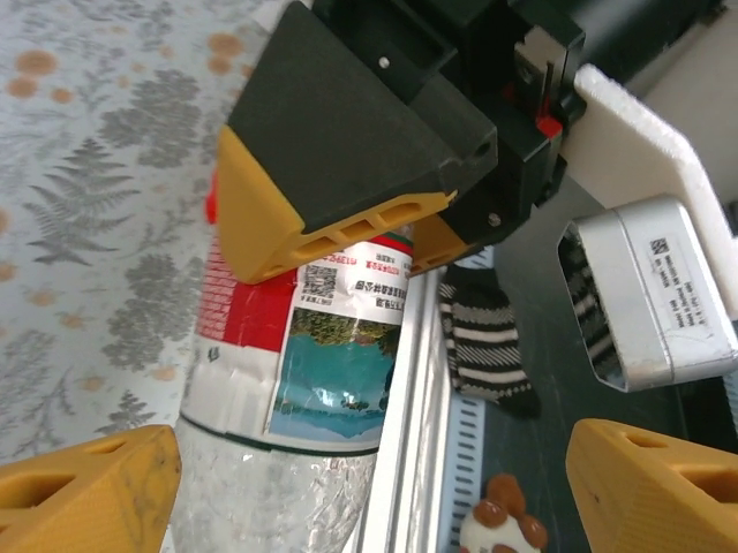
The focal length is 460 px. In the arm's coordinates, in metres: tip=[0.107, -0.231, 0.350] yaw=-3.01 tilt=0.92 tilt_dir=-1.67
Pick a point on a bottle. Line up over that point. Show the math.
Bottle: at (278, 429)
Spot straight below the gripper: (337, 457)
Offset right in the picture ≈ -0.016 m
Offset up in the picture ≈ 0.007 m
Picture right, in the arm's axes = (cos(yaw), sin(yaw)) = (cos(-3.01), sin(-3.01)) = (-0.991, -0.131)
Picture up, in the arm's axes = (-sin(yaw), cos(yaw)) = (0.131, -0.991)
Move = offset right × picture right + offset up × picture up = -0.016 × (-0.991, -0.131) + 0.007 × (0.131, -0.991) = (0.017, -0.005) m
Target = tip + move = (0.107, -0.231) + (0.017, -0.005) = (0.124, -0.236) m
Length of the move = √(0.017² + (-0.005)²) = 0.018 m
Lined up already (within 0.02 m)? 0.018 < 0.02, so yes
